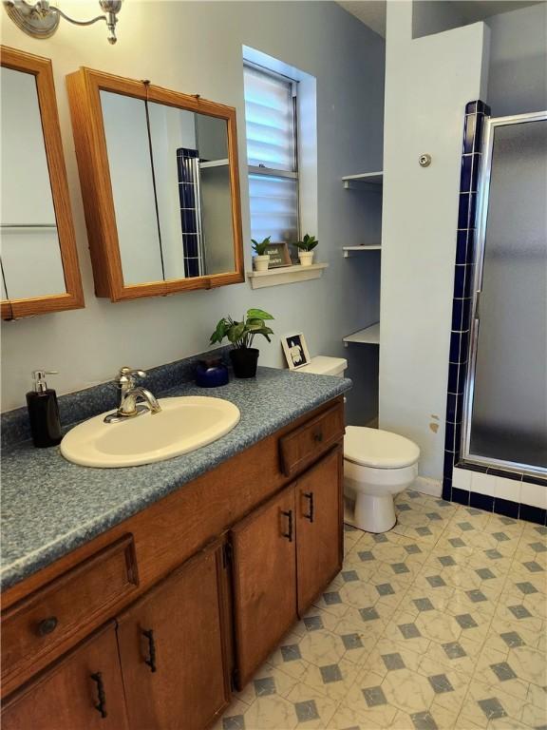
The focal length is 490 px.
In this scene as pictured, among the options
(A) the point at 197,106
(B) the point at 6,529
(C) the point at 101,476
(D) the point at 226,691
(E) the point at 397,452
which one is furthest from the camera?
(E) the point at 397,452

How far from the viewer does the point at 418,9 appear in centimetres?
229

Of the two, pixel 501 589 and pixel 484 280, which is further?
pixel 484 280

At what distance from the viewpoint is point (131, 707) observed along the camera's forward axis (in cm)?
108

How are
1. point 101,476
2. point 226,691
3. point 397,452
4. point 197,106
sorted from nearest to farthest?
point 101,476, point 226,691, point 197,106, point 397,452

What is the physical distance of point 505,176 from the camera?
2219 mm

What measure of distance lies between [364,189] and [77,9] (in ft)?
6.61

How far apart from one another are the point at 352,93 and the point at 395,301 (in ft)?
4.14

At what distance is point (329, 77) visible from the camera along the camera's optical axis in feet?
8.38

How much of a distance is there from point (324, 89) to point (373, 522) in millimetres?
2184

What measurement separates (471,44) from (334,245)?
111cm

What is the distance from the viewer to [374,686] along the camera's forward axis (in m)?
1.53

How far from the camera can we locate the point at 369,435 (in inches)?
94.6

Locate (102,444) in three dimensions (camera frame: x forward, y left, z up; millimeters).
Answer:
(1310, 459, -212)

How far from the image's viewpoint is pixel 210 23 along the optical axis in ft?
5.92

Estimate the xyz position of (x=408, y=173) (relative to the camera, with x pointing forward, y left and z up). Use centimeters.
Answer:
(236, -65, 92)

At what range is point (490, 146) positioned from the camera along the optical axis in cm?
218

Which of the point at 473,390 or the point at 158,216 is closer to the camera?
the point at 158,216

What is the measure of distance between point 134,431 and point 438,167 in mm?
1828

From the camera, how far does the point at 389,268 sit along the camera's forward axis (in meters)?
2.52

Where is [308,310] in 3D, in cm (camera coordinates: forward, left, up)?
(261, -18, 29)

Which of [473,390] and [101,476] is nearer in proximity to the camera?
[101,476]

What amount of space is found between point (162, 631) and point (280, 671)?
66 centimetres
